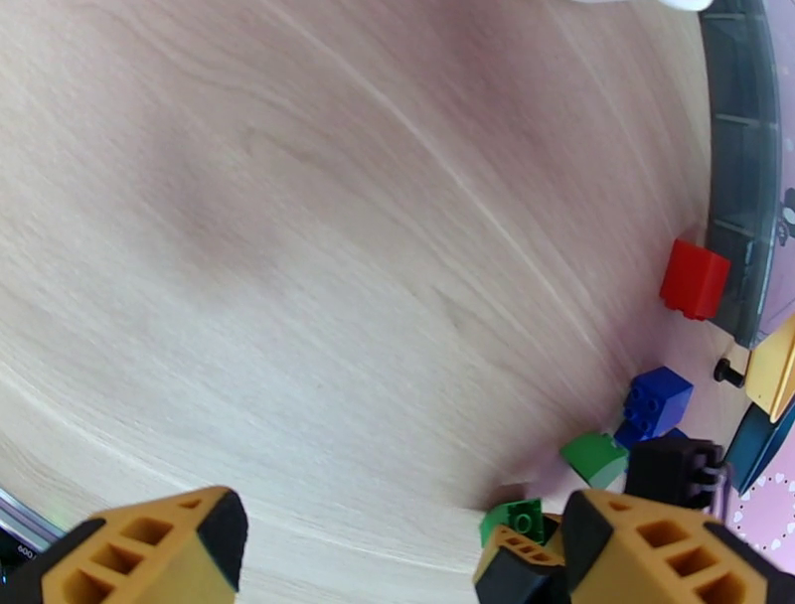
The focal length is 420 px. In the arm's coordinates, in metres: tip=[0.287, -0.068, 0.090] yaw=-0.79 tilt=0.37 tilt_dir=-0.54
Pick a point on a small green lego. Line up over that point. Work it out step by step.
Small green lego: at (594, 456)
Going straight down, the gripper lands at: (329, 356)
Gap right in the image ~ 0.153 m
Gap up in the image ~ -0.093 m
Image right, in the arm's axes = (cos(yaw), sin(yaw)) = (cos(-0.79), sin(-0.79)) = (0.704, -0.710)
Image up, in the arm's axes = (-sin(yaw), cos(yaw)) = (0.710, 0.704)
Move = gap right * image right + gap up * image up = 0.153 * (0.704, -0.710) + (-0.093) * (0.710, 0.704) = (0.042, -0.174) m
New position = tip + move = (0.287, -0.068) + (0.042, -0.174) = (0.329, -0.242) m
Distance to move = sqrt(0.042**2 + (-0.174)**2) = 0.179 m
Lined up before the move (within 0.02 m)? 0.179 >= 0.02, so no
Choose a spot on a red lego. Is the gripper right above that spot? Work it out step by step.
Red lego: at (697, 273)
Going straight down, the gripper lands at: (329, 356)
Gap right in the image ~ 0.206 m
Gap up in the image ~ 0.025 m
Image right, in the arm's axes = (cos(yaw), sin(yaw)) = (cos(-0.79), sin(-0.79)) = (0.704, -0.710)
Image up, in the arm's axes = (-sin(yaw), cos(yaw)) = (0.710, 0.704)
Move = gap right * image right + gap up * image up = 0.206 * (0.704, -0.710) + 0.025 * (0.710, 0.704) = (0.163, -0.129) m
New position = tip + move = (0.287, -0.068) + (0.163, -0.129) = (0.450, -0.197) m
Distance to move = sqrt(0.163**2 + (-0.129)**2) = 0.208 m
Lined up (within 0.02 m)? 0.208 >= 0.02, so no
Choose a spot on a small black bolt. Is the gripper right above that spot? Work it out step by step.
Small black bolt: at (724, 374)
Going straight down, the gripper lands at: (329, 356)
Gap right in the image ~ 0.349 m
Gap up in the image ~ -0.087 m
Image right, in the arm's axes = (cos(yaw), sin(yaw)) = (cos(-0.79), sin(-0.79)) = (0.704, -0.710)
Image up, in the arm's axes = (-sin(yaw), cos(yaw)) = (0.710, 0.704)
Move = gap right * image right + gap up * image up = 0.349 * (0.704, -0.710) + (-0.087) * (0.710, 0.704) = (0.184, -0.309) m
New position = tip + move = (0.287, -0.068) + (0.184, -0.309) = (0.471, -0.377) m
Distance to move = sqrt(0.184**2 + (-0.309)**2) = 0.360 m
Lined up (within 0.02 m)? 0.360 >= 0.02, so no
